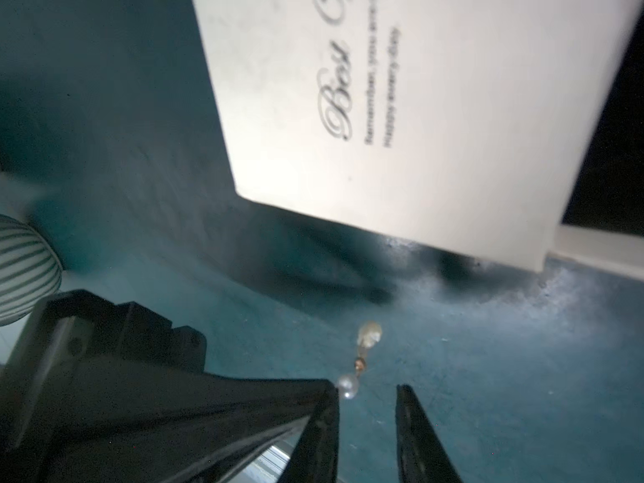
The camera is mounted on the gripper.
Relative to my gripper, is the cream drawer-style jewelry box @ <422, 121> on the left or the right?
The cream drawer-style jewelry box @ <422, 121>? right.
